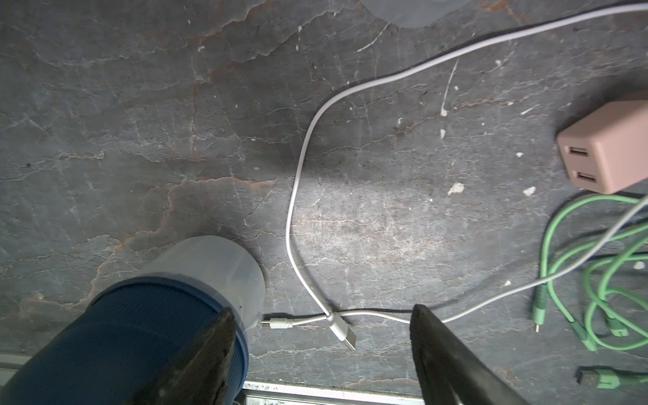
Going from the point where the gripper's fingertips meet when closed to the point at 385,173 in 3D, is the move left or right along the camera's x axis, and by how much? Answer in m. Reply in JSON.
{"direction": "right", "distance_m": 0.043}

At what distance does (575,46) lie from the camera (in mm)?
136

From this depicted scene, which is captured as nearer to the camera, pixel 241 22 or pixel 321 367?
pixel 241 22

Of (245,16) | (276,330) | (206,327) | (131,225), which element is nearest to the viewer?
(206,327)

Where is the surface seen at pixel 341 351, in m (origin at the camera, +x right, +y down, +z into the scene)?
(0.016, 0.134, 0.204)

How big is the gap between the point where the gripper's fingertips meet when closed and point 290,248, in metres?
0.080

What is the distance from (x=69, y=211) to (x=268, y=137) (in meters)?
0.166

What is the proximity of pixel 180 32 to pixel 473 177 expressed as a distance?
0.691ft

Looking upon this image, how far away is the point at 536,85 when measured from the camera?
142 mm

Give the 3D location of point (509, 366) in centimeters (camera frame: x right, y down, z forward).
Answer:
(16.7, 14.6, 20.3)

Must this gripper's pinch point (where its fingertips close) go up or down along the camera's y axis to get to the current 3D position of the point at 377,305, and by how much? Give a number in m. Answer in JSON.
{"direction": "down", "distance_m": 0.037}

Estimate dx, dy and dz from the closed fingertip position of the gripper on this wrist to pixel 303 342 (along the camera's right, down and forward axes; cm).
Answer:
(-1.8, 7.4, 10.7)

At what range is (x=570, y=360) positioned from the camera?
200mm

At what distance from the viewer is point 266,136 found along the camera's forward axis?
0.507ft

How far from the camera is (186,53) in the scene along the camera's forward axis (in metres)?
0.143

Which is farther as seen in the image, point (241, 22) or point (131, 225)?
point (131, 225)

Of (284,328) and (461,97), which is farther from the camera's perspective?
(284,328)

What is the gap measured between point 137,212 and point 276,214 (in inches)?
4.19

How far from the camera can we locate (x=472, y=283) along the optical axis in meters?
0.181

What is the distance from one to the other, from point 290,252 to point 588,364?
28.0 cm

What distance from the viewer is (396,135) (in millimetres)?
152

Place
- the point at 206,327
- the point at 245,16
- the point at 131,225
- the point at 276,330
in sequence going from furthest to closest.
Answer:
the point at 276,330
the point at 131,225
the point at 245,16
the point at 206,327

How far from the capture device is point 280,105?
149 millimetres

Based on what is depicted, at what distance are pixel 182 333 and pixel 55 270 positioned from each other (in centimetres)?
17.8

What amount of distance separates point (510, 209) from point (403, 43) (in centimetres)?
13.3

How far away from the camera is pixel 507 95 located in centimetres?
14.4

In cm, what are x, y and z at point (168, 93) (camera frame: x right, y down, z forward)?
(-10.2, -6.2, 14.9)
